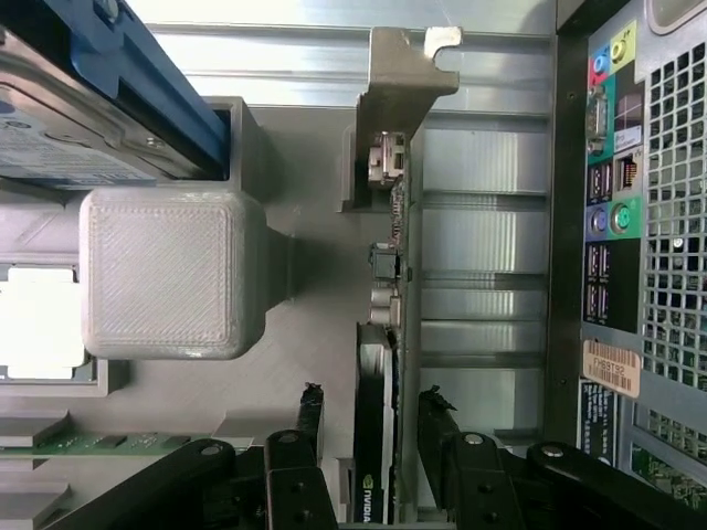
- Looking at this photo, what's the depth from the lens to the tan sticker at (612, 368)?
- roughly 179 mm
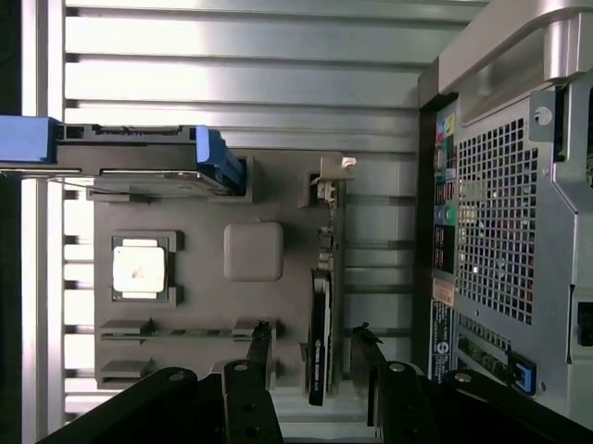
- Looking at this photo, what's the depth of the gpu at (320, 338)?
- roughly 247 mm
